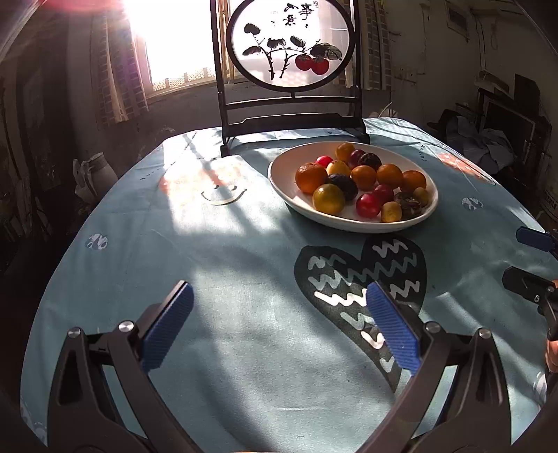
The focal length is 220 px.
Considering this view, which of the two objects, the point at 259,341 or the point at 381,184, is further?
the point at 381,184

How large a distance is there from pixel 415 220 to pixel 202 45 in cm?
121.2

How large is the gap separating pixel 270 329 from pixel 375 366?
0.304 ft

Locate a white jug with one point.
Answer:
[95, 171]

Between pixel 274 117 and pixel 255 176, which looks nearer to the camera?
pixel 255 176

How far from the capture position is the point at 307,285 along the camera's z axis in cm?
19.5

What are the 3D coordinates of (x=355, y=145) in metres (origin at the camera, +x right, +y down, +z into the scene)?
(0.151, -0.151, 0.390)

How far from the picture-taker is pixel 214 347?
14.9cm

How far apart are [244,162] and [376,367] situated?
1.273 ft

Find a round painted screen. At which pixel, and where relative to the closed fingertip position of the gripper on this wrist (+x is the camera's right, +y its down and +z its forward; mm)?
[291, 41], offset (29, -457, 243)

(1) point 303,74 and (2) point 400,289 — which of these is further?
(1) point 303,74

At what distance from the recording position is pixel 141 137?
996 mm

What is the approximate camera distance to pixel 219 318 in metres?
0.170

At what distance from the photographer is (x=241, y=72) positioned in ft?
1.415

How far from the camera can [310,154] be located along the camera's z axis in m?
0.379

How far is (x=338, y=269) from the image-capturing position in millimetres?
208

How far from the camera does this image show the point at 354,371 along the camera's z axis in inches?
4.95

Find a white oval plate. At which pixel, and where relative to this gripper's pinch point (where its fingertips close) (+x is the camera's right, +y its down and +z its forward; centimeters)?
(286, 174), offset (1.2, -10.9, 20.3)

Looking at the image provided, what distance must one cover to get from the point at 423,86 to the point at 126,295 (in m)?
1.638

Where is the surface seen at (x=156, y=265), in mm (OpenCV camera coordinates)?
(-142, 51, 215)
